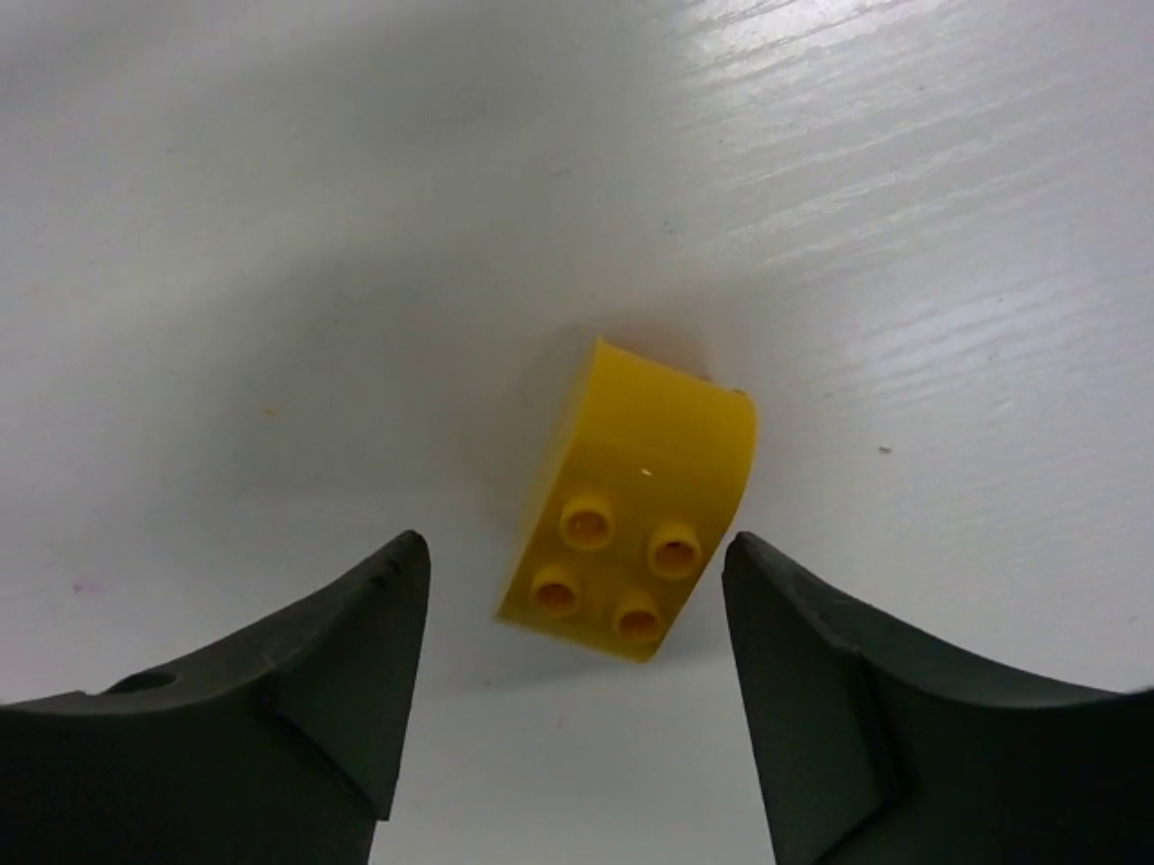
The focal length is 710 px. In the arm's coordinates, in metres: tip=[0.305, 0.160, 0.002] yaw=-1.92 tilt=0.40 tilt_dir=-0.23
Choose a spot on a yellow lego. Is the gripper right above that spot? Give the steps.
Yellow lego: pixel (642, 476)
Going straight down, the gripper lands at: (576, 548)
Error right in the picture: about 0.012 m
Error up in the picture: about 0.028 m
Picture right, in the arm's axes = (cos(yaw), sin(yaw)) = (cos(-1.92), sin(-1.92)) = (-0.342, -0.940)
Picture up, in the arm's axes = (-sin(yaw), cos(yaw)) = (0.940, -0.342)
Move = error right * picture right + error up * picture up = 0.012 * (-0.342, -0.940) + 0.028 * (0.940, -0.342) = (0.022, -0.021) m
New position = tip + move = (0.305, 0.160) + (0.022, -0.021) = (0.327, 0.139) m
Length of the move = sqrt(0.022^2 + (-0.021)^2) = 0.030 m
Lined up (within 0.02 m)? 0.030 >= 0.02, so no
